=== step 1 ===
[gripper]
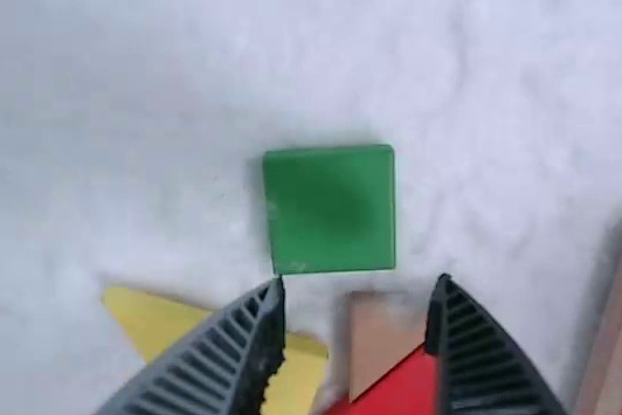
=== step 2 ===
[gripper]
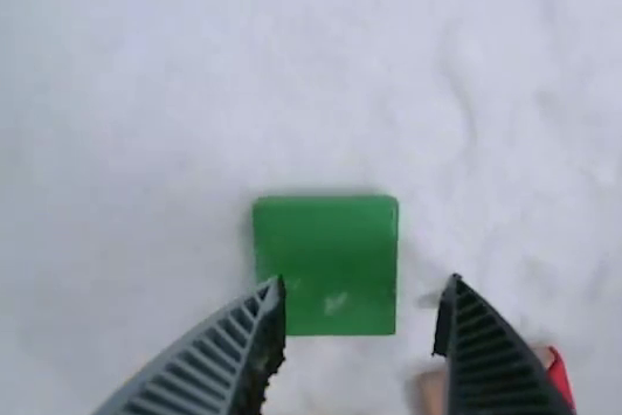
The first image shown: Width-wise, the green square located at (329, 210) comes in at 3.6 centimetres.
